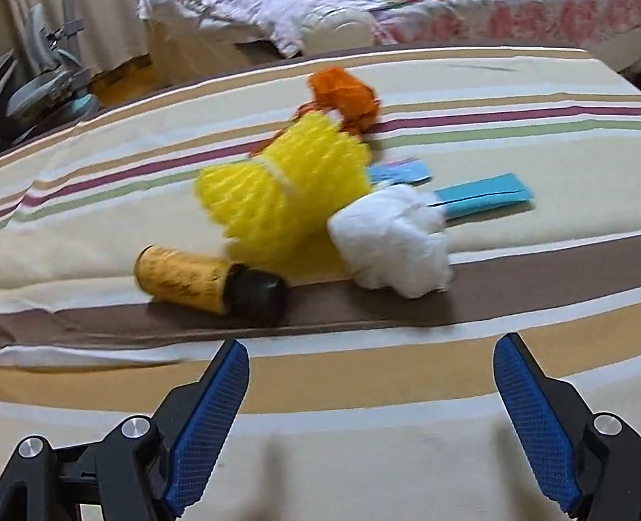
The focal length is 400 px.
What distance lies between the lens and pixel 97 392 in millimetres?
156

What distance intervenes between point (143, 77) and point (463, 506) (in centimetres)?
272.9

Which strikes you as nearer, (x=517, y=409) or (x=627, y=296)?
(x=517, y=409)

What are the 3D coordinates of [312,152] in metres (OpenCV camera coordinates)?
(-0.004, -0.043, 0.157)

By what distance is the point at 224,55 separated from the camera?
2.643 feet

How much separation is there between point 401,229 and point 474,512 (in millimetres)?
101

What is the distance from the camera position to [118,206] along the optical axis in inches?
9.52

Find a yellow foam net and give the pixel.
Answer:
[287,202]

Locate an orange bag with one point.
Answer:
[342,96]

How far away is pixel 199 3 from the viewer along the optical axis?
29.33 inches

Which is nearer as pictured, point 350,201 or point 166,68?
point 350,201

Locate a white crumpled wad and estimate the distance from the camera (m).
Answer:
[398, 240], 0.140 m

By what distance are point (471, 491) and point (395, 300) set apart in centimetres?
8.2

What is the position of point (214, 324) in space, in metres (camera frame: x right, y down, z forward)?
(-0.047, 0.028, 0.170)

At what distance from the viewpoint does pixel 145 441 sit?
0.239 feet

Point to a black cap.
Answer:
(260,296)

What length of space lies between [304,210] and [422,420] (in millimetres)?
91

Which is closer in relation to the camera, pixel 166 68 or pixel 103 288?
pixel 103 288

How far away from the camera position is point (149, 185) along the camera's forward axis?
25.0 centimetres

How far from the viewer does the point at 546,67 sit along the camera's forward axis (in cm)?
27.8

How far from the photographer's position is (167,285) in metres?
0.167

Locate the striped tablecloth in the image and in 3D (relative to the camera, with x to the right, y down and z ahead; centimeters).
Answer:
[430, 443], at (3.6, 6.3, 12.3)
